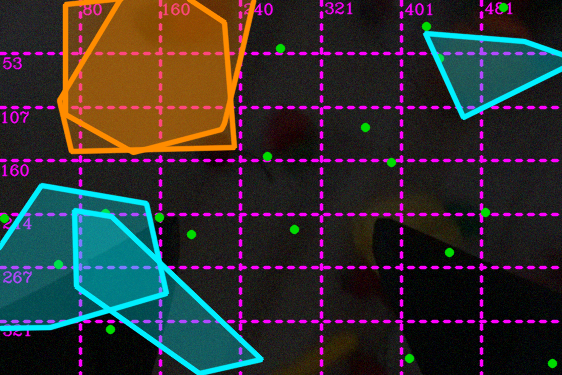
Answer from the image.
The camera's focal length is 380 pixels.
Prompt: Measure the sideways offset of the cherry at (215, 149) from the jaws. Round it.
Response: Close to 1 inch left.

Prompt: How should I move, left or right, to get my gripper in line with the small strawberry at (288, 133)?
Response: The small strawberry at (288, 133)? right.

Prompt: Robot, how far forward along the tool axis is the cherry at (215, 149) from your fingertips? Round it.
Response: Still 5 inches.

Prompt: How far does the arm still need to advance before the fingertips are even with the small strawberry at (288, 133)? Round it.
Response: 5 inches along the approach axis.

